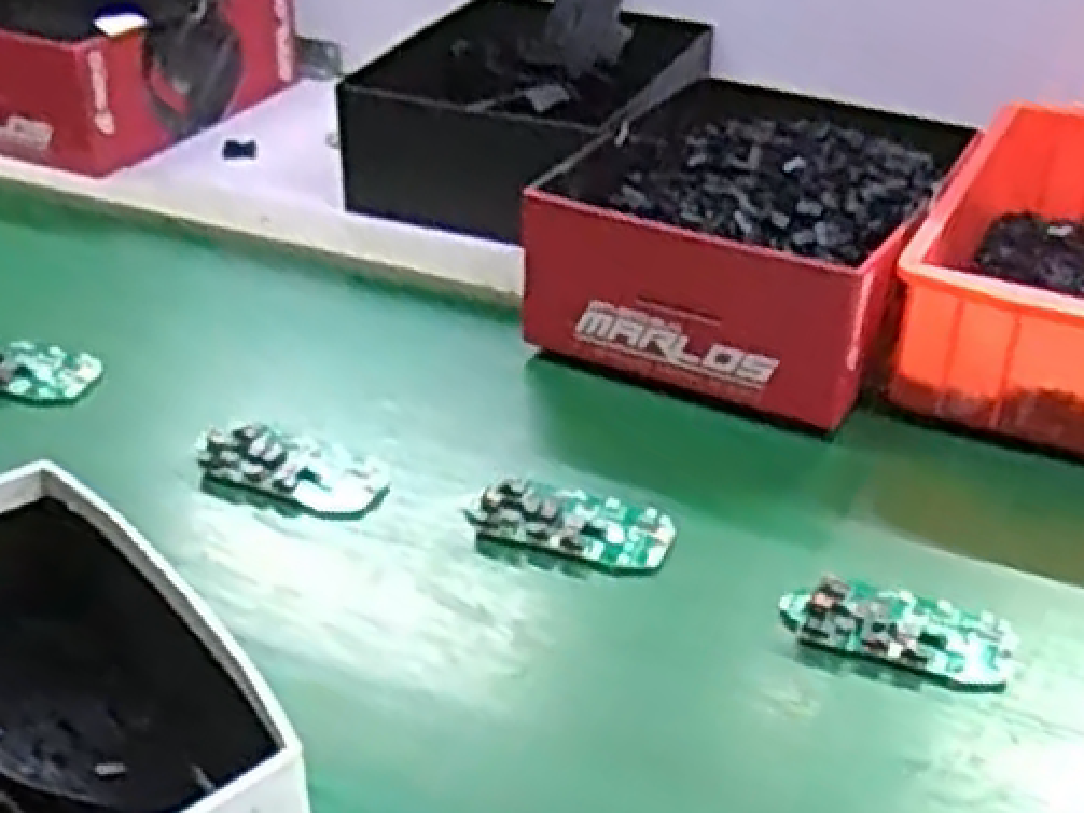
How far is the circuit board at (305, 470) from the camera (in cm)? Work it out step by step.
Endpoints: (199, 440), (382, 501)
Physical size ≈ 9.4 cm
Size in pixels = √((382 - 199)² + (501 - 440)²) = 193 px
Focal length ≈ 1400 px
Depth = focal length × physical size / size in pixels = 1400 × 9.4 / 193 = 68.2 cm
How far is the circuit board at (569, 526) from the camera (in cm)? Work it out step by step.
Endpoints: (472, 500), (670, 551)
Physical size ≈ 9.6 cm
Size in pixels = √((670 - 472)² + (551 - 500)²) = 204 px
Depth = focal length × physical size / size in pixels = 1400 × 9.6 / 204 = 65.9 cm
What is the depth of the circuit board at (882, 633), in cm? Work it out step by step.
Endpoints: (779, 599), (1016, 665)
Physical size ≈ 10.6 cm
Size in pixels = √((1016 - 779)² + (665 - 599)²) = 246 px
Depth = focal length × physical size / size in pixels = 1400 × 10.6 / 246 = 60.3 cm
